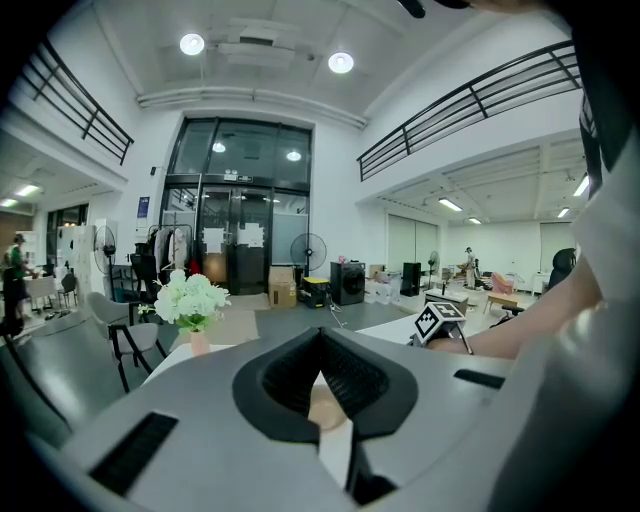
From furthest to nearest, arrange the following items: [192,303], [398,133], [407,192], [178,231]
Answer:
[407,192]
[398,133]
[178,231]
[192,303]

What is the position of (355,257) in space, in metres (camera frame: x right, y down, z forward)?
(1.035, 0.080, 4.266)

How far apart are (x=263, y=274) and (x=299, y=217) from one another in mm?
1756

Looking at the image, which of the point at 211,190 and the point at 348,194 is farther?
the point at 348,194

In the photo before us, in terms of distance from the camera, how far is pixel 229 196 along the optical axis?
3.27 metres

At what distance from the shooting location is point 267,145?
361.0cm

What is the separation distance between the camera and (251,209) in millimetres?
3489

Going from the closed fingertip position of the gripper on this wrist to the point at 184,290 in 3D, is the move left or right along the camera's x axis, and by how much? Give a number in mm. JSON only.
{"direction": "left", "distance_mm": 335}

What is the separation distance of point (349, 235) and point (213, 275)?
144.81 inches

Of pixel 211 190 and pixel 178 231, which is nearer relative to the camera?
pixel 178 231

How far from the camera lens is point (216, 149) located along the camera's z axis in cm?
311.4

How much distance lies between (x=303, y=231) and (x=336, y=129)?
344.4cm

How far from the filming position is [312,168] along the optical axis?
12.557 ft

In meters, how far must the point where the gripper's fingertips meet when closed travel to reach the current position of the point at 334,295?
3.36

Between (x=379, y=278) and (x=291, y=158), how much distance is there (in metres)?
4.38

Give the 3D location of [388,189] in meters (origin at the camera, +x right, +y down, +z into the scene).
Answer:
(1.582, -1.497, 3.140)

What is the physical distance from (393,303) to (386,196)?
3.13m

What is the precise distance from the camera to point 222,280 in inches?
129.03

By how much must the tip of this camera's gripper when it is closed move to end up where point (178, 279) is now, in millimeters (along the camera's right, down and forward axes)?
(-369, 10, 194)

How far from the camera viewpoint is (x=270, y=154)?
3656mm

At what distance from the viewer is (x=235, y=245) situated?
337.8 cm

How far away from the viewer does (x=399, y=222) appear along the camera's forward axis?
5179 mm

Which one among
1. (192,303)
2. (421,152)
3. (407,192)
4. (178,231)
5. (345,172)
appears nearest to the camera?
(192,303)

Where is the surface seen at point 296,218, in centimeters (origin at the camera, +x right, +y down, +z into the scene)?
(-60.6, -96.3, 393.2)

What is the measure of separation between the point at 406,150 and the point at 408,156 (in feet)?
1.11

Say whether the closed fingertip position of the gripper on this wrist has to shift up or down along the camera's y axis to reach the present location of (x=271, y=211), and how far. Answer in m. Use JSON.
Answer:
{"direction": "up", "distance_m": 1.151}

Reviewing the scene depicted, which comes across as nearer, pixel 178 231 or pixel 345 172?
pixel 178 231
